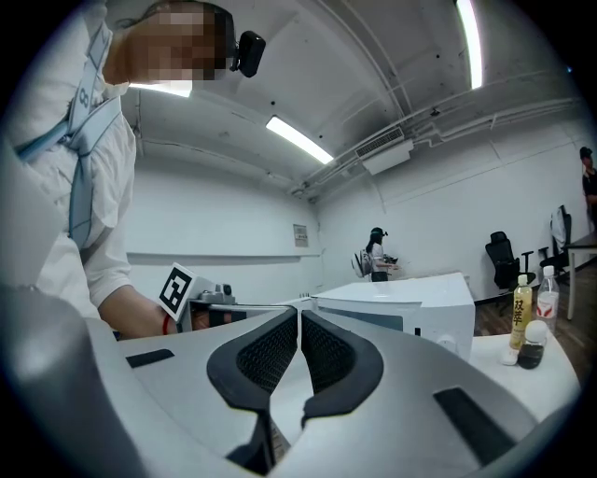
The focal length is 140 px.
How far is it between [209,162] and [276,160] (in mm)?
1250

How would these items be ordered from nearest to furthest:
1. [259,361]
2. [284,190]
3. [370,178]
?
[259,361]
[370,178]
[284,190]

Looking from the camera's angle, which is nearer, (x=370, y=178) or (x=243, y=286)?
(x=243, y=286)

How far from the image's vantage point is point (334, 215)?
3.33 meters

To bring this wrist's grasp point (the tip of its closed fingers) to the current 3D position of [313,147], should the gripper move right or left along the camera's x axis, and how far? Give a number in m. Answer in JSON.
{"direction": "right", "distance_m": 0.214}

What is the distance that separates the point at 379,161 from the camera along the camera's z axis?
2.13 meters

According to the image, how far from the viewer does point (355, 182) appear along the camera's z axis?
9.586ft

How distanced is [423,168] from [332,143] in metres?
1.78

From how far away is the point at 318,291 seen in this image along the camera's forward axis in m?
3.25

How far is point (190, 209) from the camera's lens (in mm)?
1859

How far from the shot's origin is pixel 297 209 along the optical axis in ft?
10.91

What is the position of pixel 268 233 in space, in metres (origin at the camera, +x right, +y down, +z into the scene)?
(-0.606, -0.107, 2.686)

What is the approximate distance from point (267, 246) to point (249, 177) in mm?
1445

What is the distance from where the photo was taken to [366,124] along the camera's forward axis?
1921 millimetres

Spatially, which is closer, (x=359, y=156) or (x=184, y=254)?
(x=184, y=254)

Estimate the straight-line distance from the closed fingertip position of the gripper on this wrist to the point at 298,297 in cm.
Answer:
299.4

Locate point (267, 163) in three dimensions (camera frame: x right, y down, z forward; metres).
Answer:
(-0.617, -1.446, 2.475)

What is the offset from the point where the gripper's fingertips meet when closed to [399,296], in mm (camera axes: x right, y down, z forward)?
(238, 79, 167)

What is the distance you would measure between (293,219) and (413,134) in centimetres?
285.0

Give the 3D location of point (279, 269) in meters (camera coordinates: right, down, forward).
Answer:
(-0.397, 0.590, 2.730)

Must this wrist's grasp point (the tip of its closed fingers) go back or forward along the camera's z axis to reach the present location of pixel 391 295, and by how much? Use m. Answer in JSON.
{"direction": "forward", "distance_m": 0.192}

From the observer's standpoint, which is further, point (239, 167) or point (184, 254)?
point (239, 167)

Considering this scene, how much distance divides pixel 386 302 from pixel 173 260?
243.9 cm

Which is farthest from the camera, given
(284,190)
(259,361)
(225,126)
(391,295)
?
(284,190)

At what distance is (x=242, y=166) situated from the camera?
2.35 m

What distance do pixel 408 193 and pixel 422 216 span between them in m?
0.49

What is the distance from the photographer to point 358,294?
1.262ft
